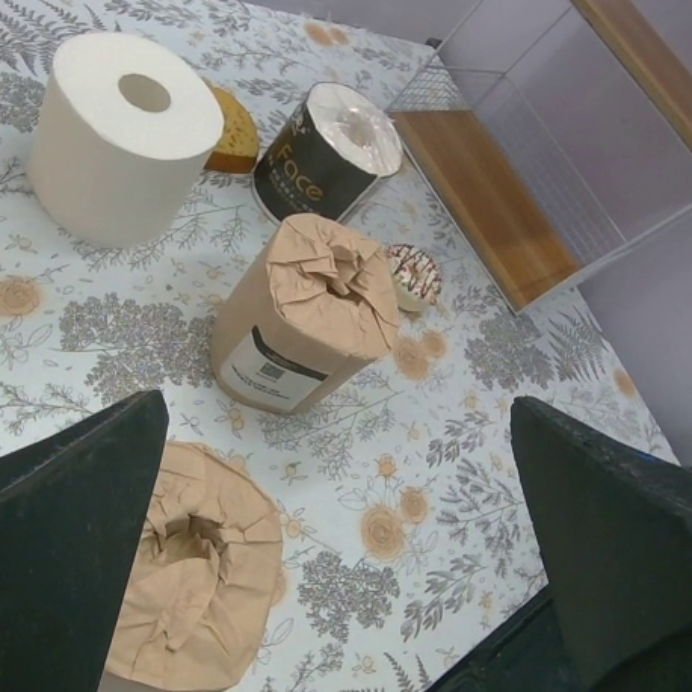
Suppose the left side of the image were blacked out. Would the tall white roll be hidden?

yes

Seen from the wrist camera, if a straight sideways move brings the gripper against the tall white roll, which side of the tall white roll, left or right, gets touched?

right

